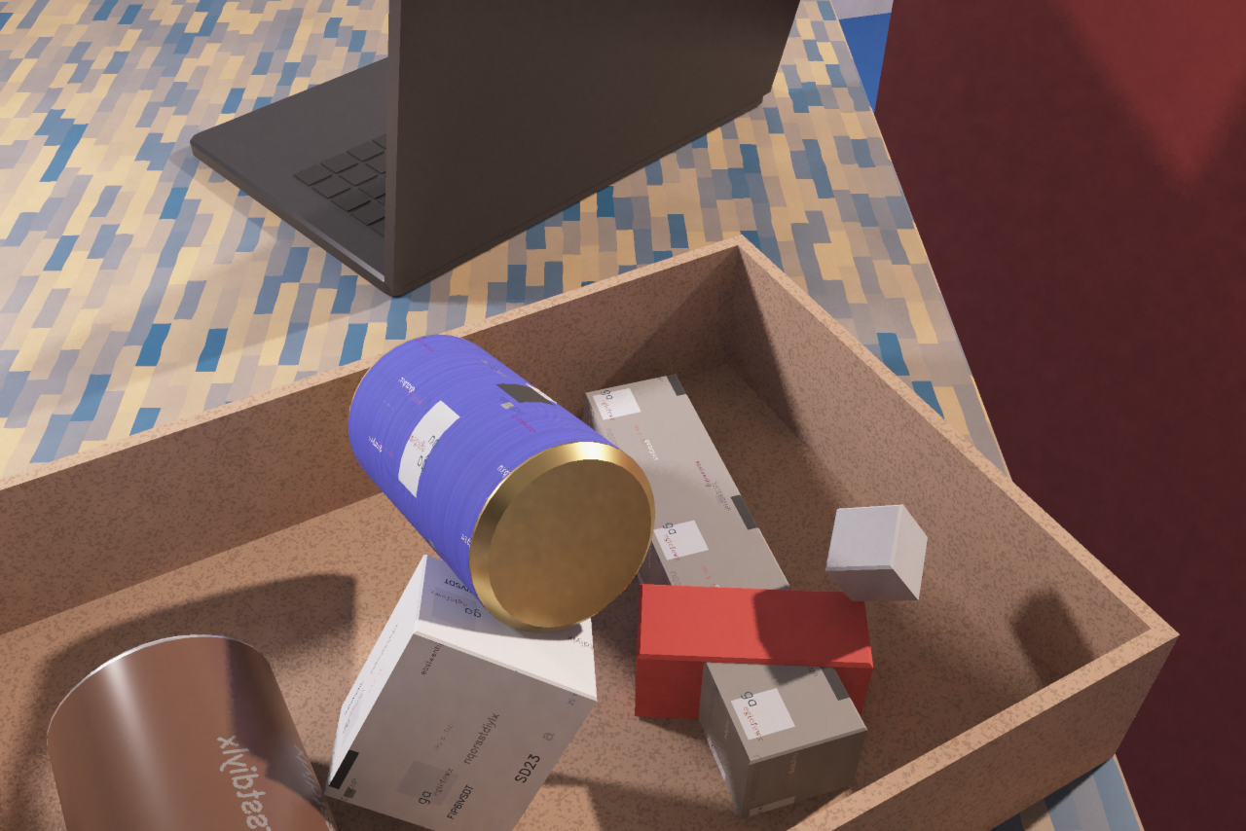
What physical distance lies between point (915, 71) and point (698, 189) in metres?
1.317

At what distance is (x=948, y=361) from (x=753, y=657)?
0.807 ft

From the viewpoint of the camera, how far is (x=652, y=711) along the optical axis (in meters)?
0.446

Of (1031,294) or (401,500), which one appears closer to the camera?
(401,500)

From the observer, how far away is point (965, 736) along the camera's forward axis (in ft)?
1.191

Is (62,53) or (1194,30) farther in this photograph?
(1194,30)

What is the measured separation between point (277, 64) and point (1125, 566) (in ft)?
2.998

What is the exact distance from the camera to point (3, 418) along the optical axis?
1.869ft

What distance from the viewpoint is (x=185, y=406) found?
0.577 meters

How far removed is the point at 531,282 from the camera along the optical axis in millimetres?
651

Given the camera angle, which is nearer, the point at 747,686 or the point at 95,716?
the point at 95,716

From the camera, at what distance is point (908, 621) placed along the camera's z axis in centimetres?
48.3

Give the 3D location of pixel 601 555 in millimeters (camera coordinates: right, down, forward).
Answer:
(-7, 45, 381)

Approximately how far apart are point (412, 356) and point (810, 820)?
0.699 ft

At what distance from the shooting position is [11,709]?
1.476 feet

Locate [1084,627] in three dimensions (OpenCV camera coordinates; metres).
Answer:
(0.164, 0.075, 0.423)

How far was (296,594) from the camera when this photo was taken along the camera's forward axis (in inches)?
19.33
